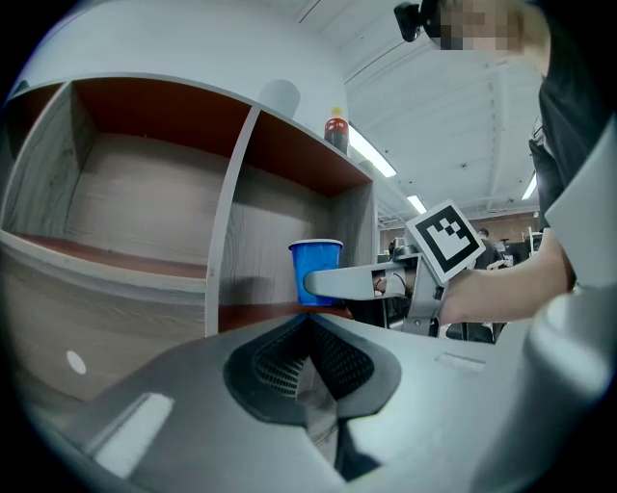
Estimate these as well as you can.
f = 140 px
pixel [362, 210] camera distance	12 inches
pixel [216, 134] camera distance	7 inches
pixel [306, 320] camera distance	4 inches
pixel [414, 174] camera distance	92 inches
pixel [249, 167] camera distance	10 inches
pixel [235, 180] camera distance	5 inches
